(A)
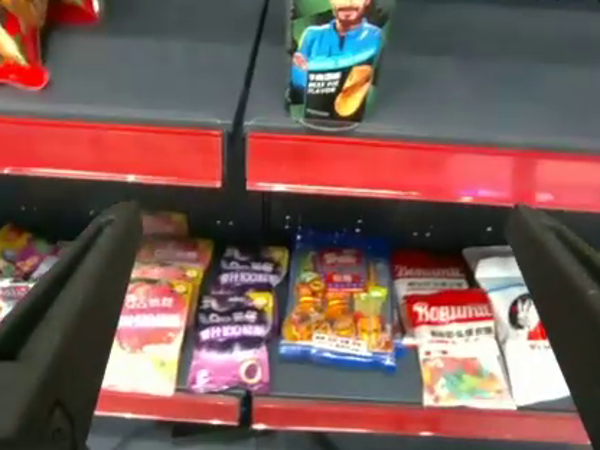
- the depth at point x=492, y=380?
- 639mm.
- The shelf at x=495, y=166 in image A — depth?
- 336mm.
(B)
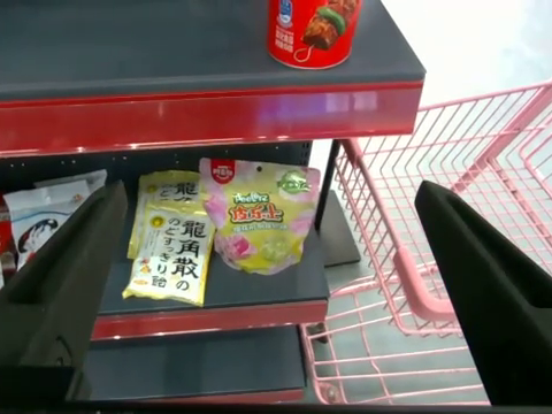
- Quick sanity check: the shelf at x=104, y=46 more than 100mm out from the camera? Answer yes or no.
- Yes.
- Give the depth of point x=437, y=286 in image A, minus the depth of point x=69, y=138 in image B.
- 459mm.
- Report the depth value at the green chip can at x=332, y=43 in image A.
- 298mm.
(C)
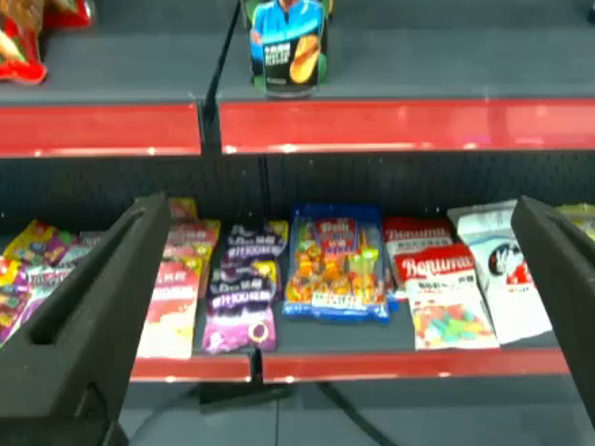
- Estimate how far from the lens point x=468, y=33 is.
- 454mm.
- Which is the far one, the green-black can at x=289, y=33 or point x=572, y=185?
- Point x=572, y=185.
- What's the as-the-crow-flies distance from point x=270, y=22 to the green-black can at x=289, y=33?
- 16mm.
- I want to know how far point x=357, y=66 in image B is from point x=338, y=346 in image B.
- 923mm.
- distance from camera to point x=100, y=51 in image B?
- 287mm.
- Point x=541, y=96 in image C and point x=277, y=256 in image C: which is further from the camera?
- Point x=277, y=256 in image C.
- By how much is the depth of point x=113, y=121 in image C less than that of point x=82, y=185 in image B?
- 279mm.
